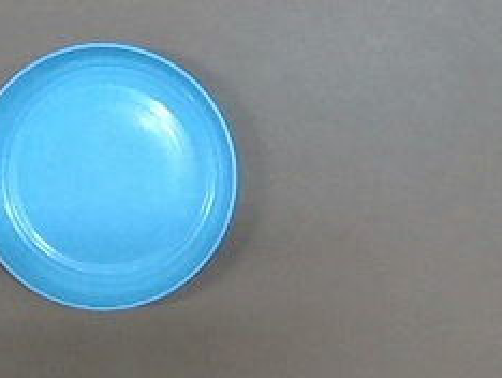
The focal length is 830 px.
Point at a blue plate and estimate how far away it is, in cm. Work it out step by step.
Position in the image: (104, 151)
Edge pixels: (102, 46), (102, 308)
Apparent size = 308 - 46 = 262 px
Real size ≈ 19.4 cm
Distance = focal length × real size / apparent size = 830 × 19.4 / 262 = 61.5 cm
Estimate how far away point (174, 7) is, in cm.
63.3
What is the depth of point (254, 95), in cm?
63.4
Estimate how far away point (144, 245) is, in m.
0.629
